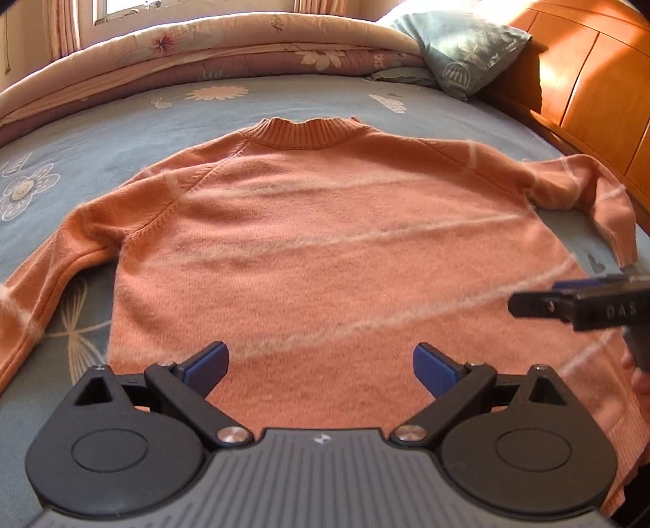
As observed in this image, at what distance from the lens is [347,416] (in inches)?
6.18

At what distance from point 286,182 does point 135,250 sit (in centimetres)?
16.8

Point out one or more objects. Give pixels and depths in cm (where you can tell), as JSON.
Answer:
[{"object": "pillow", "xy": [463, 49], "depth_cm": 69.2}, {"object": "wooden headboard", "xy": [589, 89]}, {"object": "grey-blue flowered bedsheet", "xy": [102, 134], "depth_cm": 42.6}, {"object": "orange sweater", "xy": [325, 244], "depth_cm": 25.2}, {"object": "rolled quilt", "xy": [224, 49], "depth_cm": 65.5}]

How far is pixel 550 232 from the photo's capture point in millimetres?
294

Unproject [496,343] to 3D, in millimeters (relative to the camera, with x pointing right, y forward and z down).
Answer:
(130, 195, 52)

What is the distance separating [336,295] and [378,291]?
3.2 cm

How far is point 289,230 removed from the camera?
26.0 centimetres

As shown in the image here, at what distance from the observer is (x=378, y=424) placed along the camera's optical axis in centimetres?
15.4

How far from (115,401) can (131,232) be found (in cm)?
20.4

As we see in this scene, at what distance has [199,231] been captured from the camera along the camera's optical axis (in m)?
0.250

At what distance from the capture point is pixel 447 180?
34.7 cm

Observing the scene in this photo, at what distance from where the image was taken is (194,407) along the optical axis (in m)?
0.070

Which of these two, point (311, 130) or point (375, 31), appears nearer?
point (311, 130)

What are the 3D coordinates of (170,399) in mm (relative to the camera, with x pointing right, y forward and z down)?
(-42, 71, 35)

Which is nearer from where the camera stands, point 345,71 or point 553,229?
point 553,229

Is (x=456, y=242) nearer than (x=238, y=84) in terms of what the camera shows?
Yes

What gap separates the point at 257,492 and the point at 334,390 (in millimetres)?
130

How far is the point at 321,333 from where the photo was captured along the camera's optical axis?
19.3cm
